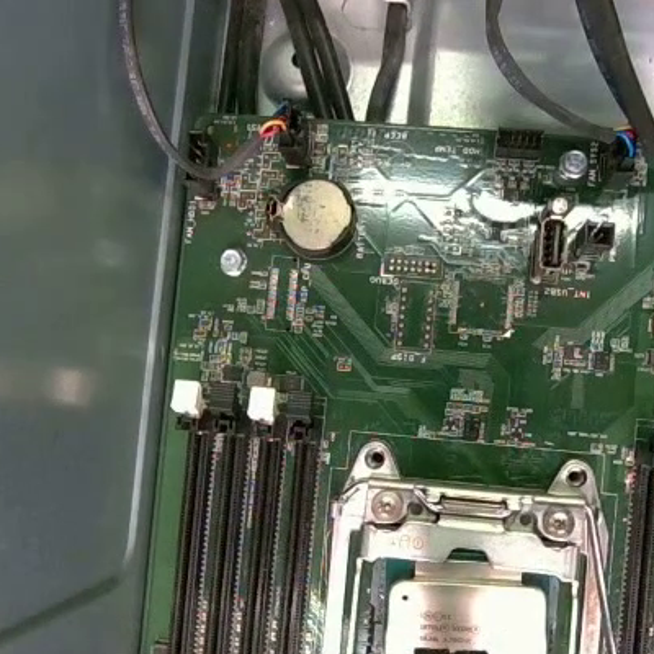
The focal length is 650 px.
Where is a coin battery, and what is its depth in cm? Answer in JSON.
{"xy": [318, 215], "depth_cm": 18.0}
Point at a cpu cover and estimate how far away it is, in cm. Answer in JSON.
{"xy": [456, 548], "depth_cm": 17.4}
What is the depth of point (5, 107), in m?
0.115
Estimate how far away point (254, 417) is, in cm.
16.8
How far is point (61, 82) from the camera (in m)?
0.131
